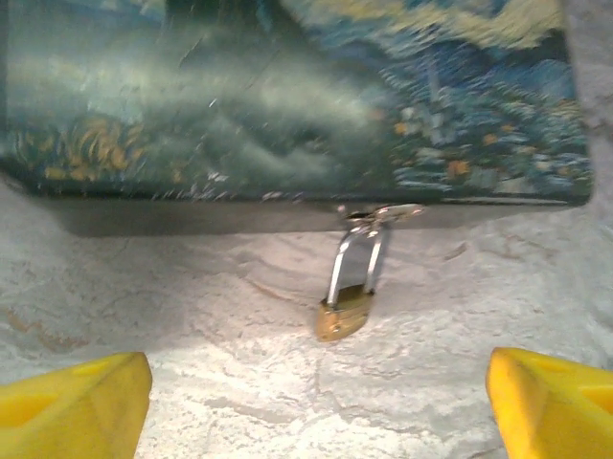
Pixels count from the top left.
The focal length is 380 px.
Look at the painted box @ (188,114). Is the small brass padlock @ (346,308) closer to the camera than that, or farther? farther
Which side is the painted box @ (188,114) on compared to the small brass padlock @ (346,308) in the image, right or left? left
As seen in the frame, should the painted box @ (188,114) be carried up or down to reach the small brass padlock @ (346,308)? down
